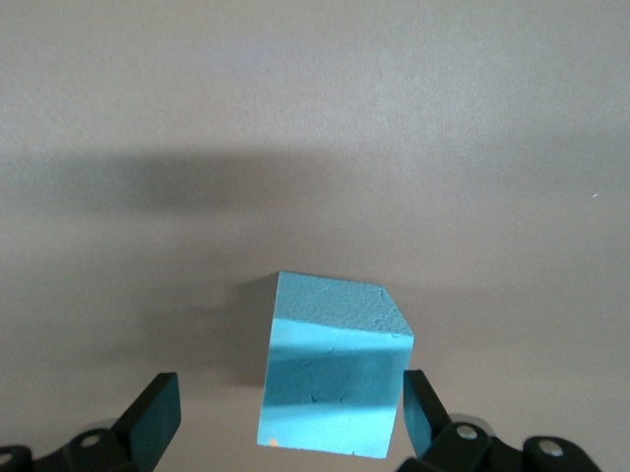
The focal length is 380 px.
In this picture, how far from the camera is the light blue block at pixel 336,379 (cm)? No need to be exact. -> 16
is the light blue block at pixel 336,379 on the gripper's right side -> yes
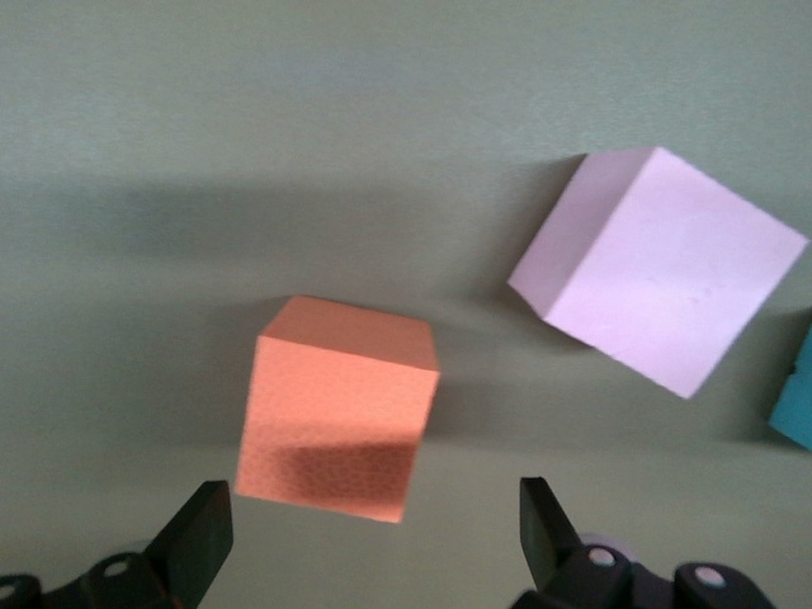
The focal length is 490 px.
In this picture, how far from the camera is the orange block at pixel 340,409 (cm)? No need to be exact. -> 16
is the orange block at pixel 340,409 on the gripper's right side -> no
